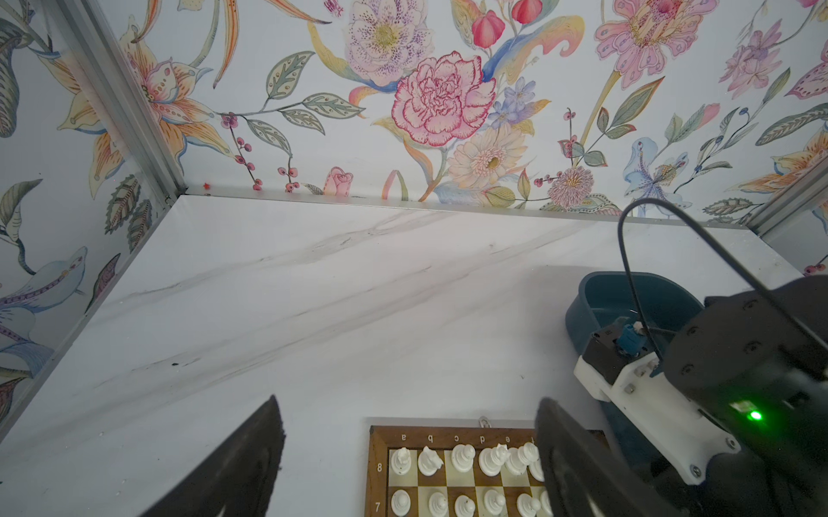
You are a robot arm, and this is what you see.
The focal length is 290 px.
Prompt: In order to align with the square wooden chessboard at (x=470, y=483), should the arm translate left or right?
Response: right

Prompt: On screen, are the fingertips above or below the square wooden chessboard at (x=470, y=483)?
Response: above

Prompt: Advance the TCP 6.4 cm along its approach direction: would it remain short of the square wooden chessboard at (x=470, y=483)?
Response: yes

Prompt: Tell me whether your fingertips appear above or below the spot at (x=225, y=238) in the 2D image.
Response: below

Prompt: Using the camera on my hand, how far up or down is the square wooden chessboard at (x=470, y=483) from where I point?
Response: 19.8 cm down

